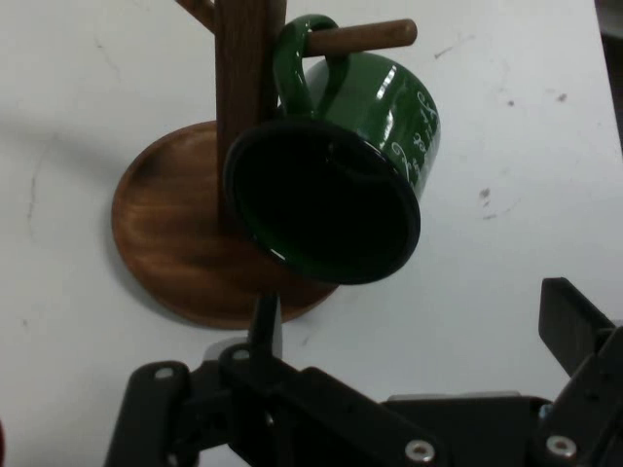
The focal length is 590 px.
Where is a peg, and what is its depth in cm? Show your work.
Location: (360, 36)
Opposite edges: (306, 46), (416, 31)
Span in the image = √((416 − 306)² + (46 − 31)²) = 111 px
Physical span ≈ 4.4 cm
Distance from the camera = focal length × physical span ÷ span in the image = 590 × 4.4 ÷ 111 = 23.4 cm
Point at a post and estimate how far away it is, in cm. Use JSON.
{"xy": [248, 77], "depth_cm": 23.5}
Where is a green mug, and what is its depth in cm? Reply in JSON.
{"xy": [331, 194], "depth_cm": 31.3}
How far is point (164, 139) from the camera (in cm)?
37.0
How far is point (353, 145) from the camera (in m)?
0.225
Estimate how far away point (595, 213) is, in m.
0.418
